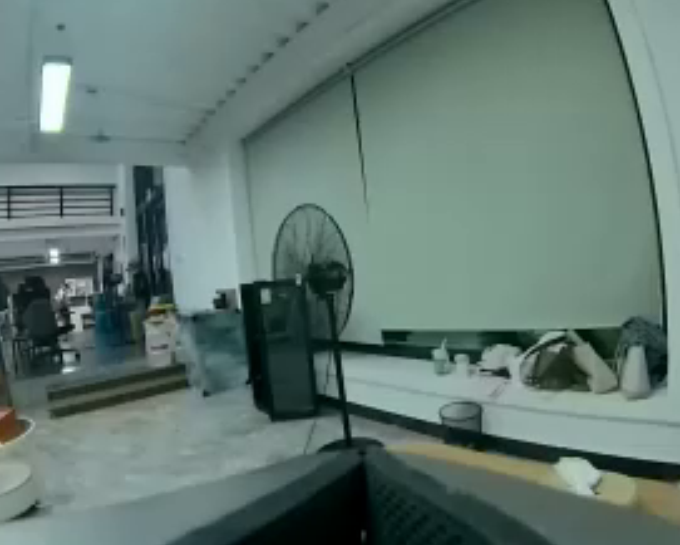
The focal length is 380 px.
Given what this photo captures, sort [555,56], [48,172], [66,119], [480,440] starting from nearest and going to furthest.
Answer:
[555,56], [480,440], [66,119], [48,172]

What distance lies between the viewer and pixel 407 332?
2.477 m

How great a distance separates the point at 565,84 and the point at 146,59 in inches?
114.54

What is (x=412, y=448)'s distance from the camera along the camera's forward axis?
1165mm

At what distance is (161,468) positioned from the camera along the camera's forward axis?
2.080 meters

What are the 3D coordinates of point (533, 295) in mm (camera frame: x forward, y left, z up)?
(1825, -1001, -120)

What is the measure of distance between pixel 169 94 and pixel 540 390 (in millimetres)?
3706

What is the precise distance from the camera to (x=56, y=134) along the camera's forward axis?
11.085 feet

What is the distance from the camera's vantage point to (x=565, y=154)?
5.302 ft

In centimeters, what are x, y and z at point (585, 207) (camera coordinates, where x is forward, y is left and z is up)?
(158.2, -116.5, 31.0)

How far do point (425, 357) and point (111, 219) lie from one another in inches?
198.35

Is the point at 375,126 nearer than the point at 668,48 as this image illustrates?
No

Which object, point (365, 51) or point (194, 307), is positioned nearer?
point (365, 51)

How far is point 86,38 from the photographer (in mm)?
2150

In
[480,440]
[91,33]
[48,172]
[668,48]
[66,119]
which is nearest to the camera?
[668,48]

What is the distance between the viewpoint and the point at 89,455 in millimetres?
2249

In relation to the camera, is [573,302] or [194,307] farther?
[194,307]

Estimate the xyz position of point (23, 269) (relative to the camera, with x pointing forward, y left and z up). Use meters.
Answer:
(4.696, 4.604, 0.023)

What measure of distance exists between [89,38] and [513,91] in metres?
2.791

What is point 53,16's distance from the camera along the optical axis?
1.839 m

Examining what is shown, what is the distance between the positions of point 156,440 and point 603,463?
9.096 ft

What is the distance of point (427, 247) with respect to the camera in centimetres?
227.6

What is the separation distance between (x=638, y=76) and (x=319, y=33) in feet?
6.759
